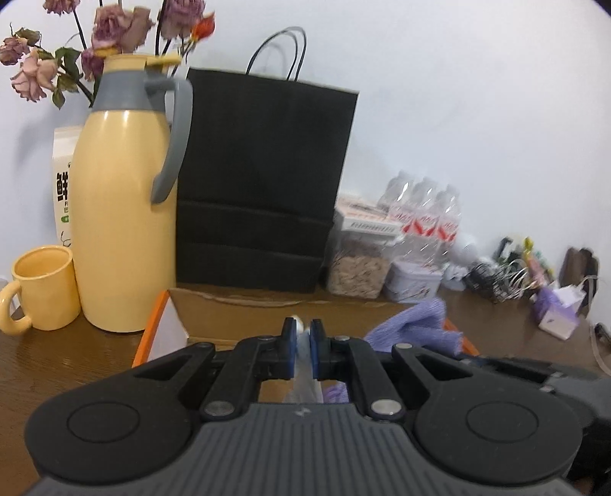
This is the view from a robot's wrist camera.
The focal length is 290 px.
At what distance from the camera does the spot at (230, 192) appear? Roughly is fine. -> ~0.40 m
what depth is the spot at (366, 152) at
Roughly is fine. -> ~0.52 m
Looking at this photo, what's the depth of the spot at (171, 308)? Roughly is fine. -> ~0.27 m
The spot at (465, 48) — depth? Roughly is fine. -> ~0.44 m
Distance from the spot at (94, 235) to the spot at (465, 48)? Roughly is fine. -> ~0.76 m
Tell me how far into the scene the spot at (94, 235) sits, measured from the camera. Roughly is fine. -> ~0.24 m
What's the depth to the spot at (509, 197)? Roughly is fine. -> ~0.62 m
